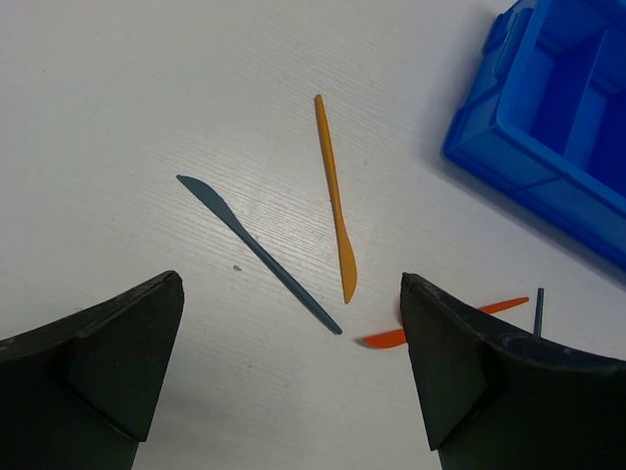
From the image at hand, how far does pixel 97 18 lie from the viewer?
0.316 metres

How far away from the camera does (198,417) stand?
29.9 centimetres

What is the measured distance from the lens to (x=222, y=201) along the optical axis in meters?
0.325

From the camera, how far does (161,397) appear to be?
0.964 ft

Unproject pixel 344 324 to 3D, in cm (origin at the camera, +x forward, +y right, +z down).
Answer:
(34.1, 2.7, 7.7)

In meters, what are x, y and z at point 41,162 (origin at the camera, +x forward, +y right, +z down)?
(0.290, -0.206, -0.055)

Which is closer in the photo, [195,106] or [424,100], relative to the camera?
[195,106]

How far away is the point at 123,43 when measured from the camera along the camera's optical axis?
319 mm

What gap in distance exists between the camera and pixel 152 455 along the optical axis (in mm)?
287

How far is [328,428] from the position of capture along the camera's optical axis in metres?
0.326

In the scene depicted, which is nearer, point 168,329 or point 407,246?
point 168,329

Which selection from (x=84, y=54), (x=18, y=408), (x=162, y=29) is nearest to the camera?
(x=18, y=408)

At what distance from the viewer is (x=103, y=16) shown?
31.7 centimetres

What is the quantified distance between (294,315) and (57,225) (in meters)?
0.196

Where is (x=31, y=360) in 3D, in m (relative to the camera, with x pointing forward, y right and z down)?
(0.068, -0.050, 0.022)

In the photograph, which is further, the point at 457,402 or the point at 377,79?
the point at 377,79

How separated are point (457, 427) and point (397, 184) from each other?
299mm

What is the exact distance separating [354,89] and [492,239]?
0.201m

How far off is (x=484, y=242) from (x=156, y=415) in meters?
0.332

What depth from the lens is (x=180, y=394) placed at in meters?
0.298

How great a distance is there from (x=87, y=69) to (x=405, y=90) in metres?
0.284

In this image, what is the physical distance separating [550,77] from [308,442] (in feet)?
1.478

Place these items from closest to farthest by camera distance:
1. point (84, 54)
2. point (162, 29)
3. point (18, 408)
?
point (18, 408) < point (84, 54) < point (162, 29)
